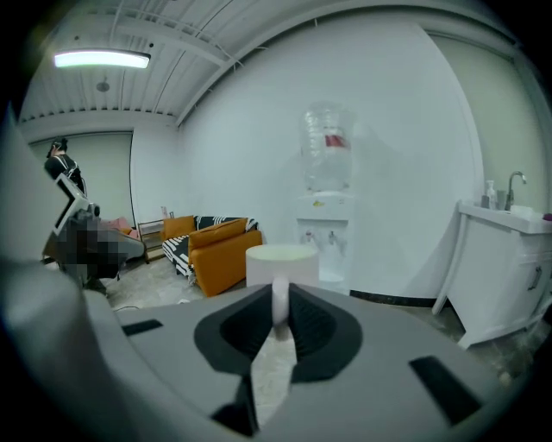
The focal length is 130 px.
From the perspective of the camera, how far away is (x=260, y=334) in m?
0.075

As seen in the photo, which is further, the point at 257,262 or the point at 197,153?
the point at 197,153

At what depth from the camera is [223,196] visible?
1.559 meters

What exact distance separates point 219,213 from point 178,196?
1.523 m

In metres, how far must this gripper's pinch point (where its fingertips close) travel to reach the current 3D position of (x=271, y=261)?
0.017

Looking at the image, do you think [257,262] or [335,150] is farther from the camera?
[335,150]

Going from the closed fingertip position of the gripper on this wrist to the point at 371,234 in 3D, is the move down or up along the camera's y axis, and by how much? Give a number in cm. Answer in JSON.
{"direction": "down", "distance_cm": 4.4}

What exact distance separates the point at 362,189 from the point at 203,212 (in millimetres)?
2154

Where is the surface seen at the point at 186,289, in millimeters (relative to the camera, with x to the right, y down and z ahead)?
(-973, 740, 1112)

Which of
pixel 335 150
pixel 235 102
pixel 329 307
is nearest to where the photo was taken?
pixel 329 307

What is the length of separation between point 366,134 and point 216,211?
1821 mm

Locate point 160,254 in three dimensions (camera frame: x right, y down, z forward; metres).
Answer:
(-2.123, 0.624, 1.833)

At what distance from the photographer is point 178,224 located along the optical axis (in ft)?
6.111

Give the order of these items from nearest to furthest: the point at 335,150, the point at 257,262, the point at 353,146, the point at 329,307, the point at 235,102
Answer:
the point at 329,307, the point at 257,262, the point at 335,150, the point at 353,146, the point at 235,102

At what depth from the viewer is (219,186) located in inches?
62.41

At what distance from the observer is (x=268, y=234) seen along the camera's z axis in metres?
1.256

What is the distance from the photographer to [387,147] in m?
0.600

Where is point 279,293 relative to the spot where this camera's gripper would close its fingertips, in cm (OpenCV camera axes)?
(0.8, 0.6, -0.9)

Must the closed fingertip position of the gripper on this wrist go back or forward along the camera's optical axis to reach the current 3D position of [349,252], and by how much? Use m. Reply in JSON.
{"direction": "forward", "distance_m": 0.413}

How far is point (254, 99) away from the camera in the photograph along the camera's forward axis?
1076 mm

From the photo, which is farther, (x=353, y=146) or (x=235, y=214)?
(x=235, y=214)

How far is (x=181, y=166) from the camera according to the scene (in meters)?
2.363

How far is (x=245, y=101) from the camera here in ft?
3.770

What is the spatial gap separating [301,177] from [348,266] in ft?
2.308

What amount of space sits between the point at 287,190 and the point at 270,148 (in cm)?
41.7

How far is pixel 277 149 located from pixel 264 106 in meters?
0.517

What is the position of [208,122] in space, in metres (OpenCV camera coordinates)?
(-1.099, -1.519, 1.606)
